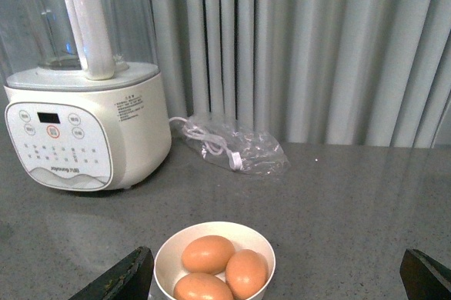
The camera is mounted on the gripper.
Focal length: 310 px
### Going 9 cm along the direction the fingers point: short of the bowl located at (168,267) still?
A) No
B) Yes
B)

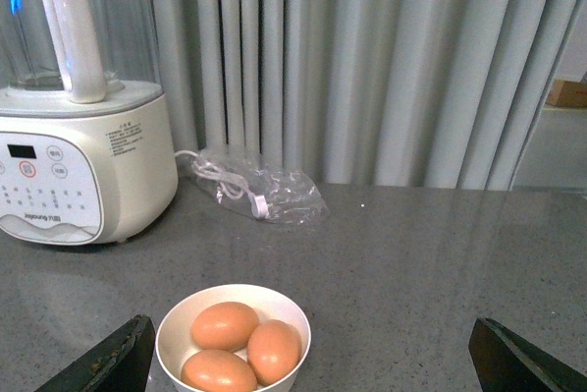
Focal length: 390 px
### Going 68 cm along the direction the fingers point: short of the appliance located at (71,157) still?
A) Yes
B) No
B)

